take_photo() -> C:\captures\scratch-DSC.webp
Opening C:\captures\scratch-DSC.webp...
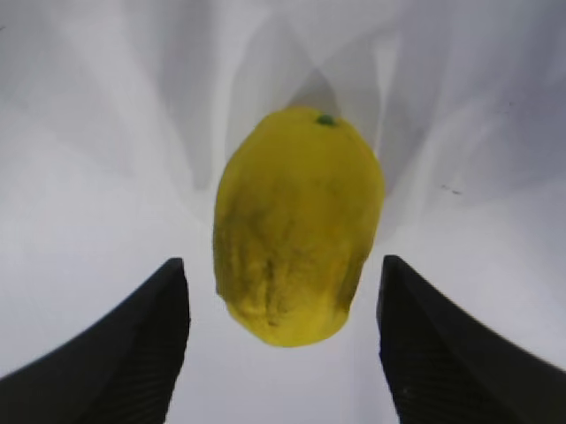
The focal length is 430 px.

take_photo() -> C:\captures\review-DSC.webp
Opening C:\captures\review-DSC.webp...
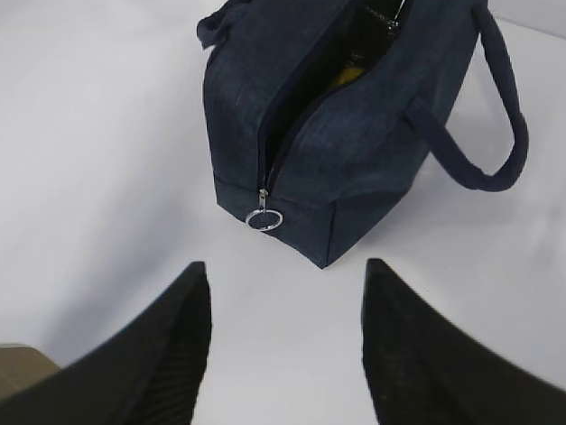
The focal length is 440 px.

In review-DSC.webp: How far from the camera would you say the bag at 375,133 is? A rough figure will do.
I'd estimate 27 centimetres.
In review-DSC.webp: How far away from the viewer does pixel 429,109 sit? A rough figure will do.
The camera is 27 centimetres from pixel 429,109.
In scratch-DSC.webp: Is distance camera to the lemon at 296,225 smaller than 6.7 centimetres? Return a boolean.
false
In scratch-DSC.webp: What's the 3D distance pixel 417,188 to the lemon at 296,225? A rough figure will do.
Best guess: 6 centimetres.
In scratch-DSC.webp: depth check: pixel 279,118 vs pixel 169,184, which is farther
The more distant is pixel 169,184.
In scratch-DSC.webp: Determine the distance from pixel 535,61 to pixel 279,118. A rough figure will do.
Just about 8 centimetres.
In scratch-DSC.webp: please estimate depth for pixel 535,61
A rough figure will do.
Around 12 centimetres.
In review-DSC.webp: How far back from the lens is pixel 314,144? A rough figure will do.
Its depth is about 27 centimetres.
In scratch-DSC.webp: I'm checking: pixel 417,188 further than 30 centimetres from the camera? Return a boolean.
false
